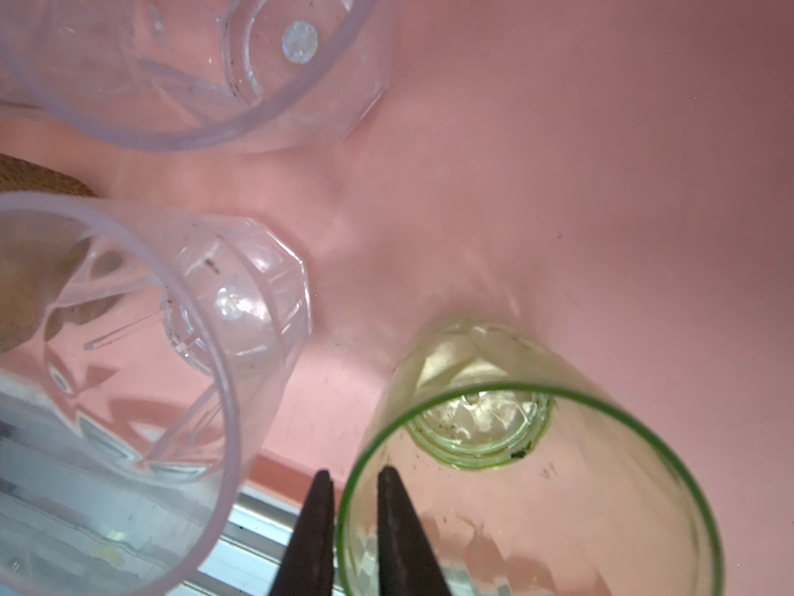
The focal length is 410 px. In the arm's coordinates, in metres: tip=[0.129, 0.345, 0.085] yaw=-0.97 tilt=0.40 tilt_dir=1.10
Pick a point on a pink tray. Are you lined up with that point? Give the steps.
Pink tray: pixel (651, 160)
Spot straight below the gripper: (344, 489)
Offset right in the picture ≈ 0.090 m
Offset up in the picture ≈ 0.075 m
Picture right, in the arm's axes = (cos(yaw), sin(yaw)) = (cos(-0.97), sin(-0.97)) = (0.565, -0.825)
Picture up, in the arm's axes = (-sin(yaw), cos(yaw)) = (0.825, 0.565)
Move = offset right × picture right + offset up × picture up = 0.090 × (0.565, -0.825) + 0.075 × (0.825, 0.565) = (0.113, -0.032) m
Goal = tip + move = (0.129, 0.345) + (0.113, -0.032) = (0.242, 0.313) m
Length of the move = √(0.113² + (-0.032)²) = 0.117 m
Lined up (within 0.02 m)? 0.117 ≥ 0.02, so no
